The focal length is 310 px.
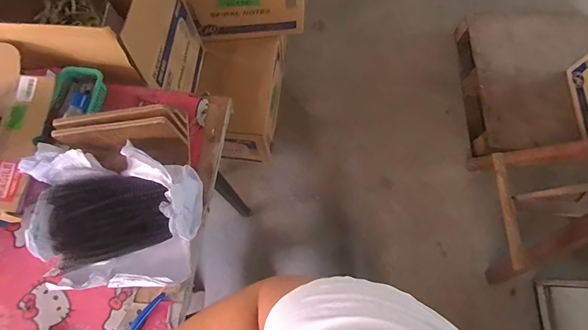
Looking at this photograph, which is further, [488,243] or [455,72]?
[455,72]

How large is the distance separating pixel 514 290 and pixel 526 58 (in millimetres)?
1008

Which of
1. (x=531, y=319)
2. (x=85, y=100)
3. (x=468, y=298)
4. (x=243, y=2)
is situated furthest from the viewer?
(x=468, y=298)

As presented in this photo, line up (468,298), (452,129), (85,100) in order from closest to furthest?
(85,100) → (468,298) → (452,129)

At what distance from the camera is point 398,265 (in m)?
1.306

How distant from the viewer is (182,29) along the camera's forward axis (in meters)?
0.897

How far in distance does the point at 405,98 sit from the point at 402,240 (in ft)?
2.188

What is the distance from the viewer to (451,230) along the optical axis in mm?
1281

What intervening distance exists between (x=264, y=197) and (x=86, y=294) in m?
0.864

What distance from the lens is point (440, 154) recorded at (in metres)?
1.367

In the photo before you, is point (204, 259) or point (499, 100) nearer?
point (204, 259)

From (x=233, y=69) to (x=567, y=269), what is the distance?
1553 mm

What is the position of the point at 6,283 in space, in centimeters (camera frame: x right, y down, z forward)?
(-49.8, 20.5, 53.9)

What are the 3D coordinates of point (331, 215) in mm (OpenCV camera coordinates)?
(163, 215, 1338)

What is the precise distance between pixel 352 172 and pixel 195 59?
0.789 m

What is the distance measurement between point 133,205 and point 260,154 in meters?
0.636

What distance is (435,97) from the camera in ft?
4.812

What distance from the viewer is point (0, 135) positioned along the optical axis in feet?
1.843

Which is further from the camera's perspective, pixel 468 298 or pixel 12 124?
pixel 468 298

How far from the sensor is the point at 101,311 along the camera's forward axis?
533 millimetres

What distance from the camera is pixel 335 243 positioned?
1311 millimetres

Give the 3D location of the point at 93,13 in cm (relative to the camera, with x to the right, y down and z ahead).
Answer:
(-56.2, -42.5, 87.2)

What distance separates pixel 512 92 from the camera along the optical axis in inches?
52.69
